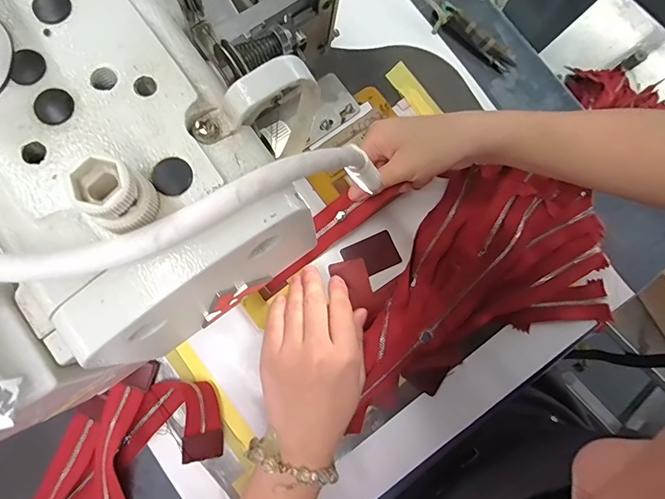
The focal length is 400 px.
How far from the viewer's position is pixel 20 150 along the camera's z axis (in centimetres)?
12.1

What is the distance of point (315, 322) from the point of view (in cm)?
29.2

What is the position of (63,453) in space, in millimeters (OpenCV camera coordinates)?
(-238, 180, 338)

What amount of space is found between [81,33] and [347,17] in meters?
0.391

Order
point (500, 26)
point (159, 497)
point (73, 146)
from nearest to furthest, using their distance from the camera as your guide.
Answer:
point (73, 146), point (159, 497), point (500, 26)

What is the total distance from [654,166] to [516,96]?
0.172 meters

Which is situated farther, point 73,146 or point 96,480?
point 96,480

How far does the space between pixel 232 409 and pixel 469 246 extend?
0.261 metres

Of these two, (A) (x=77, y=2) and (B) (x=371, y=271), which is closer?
(A) (x=77, y=2)

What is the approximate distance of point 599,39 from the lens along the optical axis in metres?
0.789

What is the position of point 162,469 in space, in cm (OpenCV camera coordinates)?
(-15.1, 19.6, 34.7)

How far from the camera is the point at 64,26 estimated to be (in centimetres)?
12.9

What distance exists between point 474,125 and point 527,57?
210 mm

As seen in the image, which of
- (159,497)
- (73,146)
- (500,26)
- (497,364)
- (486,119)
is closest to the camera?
(73,146)

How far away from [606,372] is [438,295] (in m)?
0.865

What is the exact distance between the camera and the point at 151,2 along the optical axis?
142 millimetres

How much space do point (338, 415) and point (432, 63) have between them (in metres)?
0.363

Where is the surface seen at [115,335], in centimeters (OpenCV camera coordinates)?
(-7.3, 2.9, 13.0)

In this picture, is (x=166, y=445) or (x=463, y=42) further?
(x=463, y=42)

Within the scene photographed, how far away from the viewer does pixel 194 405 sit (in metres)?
0.331

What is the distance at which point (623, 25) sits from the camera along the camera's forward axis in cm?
78.8

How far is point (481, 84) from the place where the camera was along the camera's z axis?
441mm

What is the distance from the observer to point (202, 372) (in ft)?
1.186
